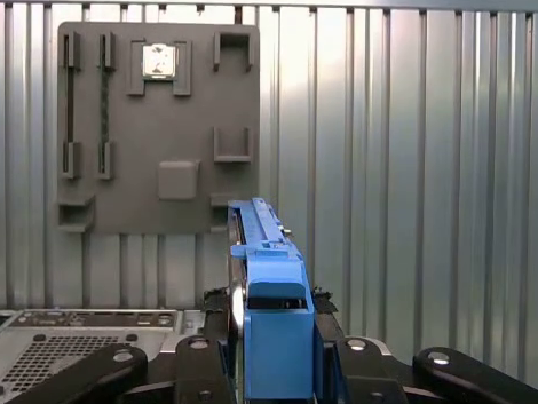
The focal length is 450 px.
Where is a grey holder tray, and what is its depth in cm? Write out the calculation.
Position in the image: (159, 101)
Edge pixels: (158, 24), (158, 232)
Apparent span = 232 - 24 = 208 px
True span: about 21.4 cm
Depth = focal length * true span / apparent span = 450 * 21.4 / 208 = 46.3 cm
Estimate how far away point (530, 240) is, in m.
0.491
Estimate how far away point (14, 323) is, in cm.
42.7
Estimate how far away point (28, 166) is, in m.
0.467
